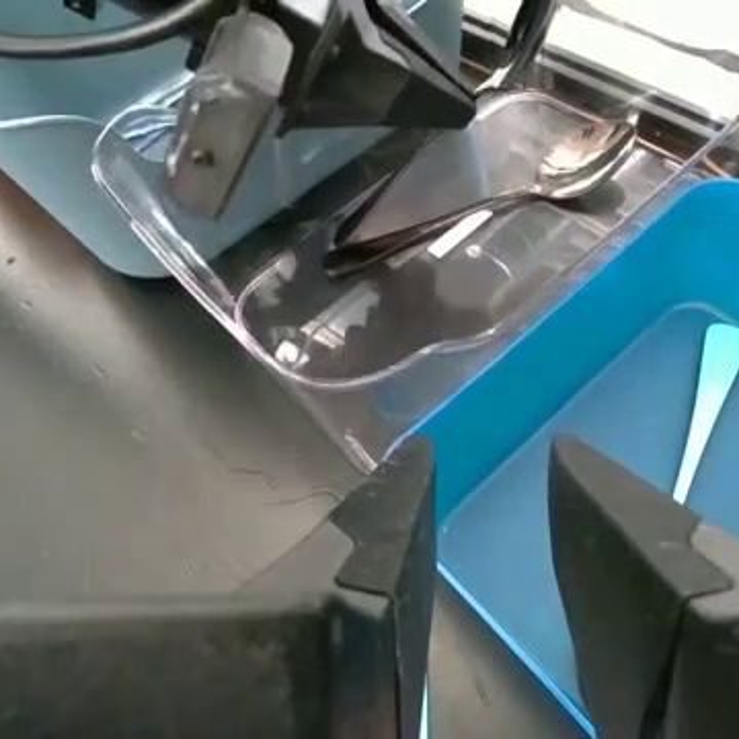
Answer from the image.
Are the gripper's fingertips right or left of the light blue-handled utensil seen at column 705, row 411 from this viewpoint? left
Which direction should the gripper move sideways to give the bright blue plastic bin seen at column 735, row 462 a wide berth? left
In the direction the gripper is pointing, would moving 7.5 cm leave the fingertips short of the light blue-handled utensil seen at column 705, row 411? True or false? True.
